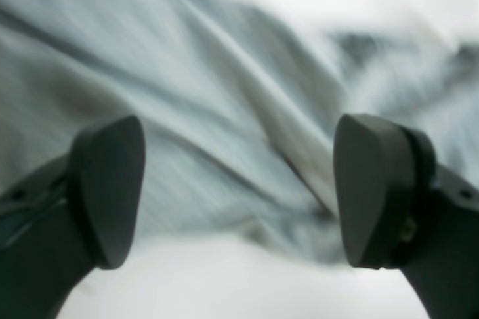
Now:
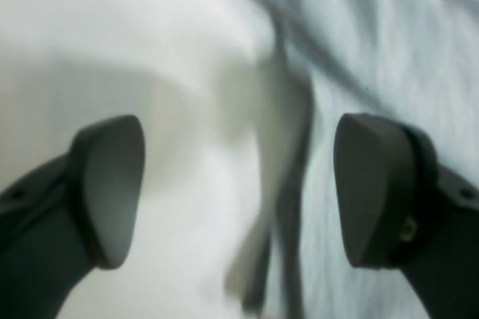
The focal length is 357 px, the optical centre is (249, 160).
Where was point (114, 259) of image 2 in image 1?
on the gripper
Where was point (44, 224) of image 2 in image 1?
on the gripper
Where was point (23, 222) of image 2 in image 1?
on the gripper
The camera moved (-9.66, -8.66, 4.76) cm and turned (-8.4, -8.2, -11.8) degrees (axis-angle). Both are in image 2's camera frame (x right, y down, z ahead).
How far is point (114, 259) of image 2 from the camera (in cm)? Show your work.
In image 1: it moves with the camera, so can't triangulate
Estimated depth ≈ 9.1 cm
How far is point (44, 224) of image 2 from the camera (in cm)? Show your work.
In image 1: it moves with the camera, so can't triangulate
Estimated depth ≈ 7.0 cm
